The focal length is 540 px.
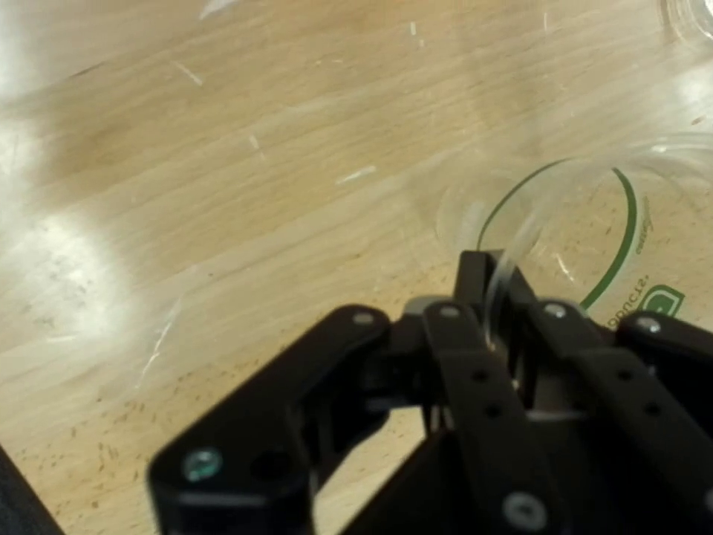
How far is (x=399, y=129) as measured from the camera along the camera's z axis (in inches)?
9.07

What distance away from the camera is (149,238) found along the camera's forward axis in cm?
23.4

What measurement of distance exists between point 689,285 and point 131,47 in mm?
265

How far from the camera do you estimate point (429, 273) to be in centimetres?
24.5

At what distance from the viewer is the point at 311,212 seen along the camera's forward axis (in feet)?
0.77

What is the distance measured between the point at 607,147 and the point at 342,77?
0.399 feet

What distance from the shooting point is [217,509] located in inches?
3.12

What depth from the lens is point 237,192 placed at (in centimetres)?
23.2

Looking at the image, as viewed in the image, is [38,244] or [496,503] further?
[38,244]

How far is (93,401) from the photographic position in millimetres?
247

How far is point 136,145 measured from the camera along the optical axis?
0.23 metres

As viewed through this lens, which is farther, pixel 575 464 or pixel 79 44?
pixel 79 44

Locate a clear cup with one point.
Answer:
(667, 230)

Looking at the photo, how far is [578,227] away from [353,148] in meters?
0.11

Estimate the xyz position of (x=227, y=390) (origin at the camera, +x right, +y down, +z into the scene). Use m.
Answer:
(-0.058, 0.056, 0.250)

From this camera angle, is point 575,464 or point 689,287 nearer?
point 575,464

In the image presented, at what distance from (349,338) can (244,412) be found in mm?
29

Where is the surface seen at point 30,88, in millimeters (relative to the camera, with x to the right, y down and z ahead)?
(-124, -69, 218)
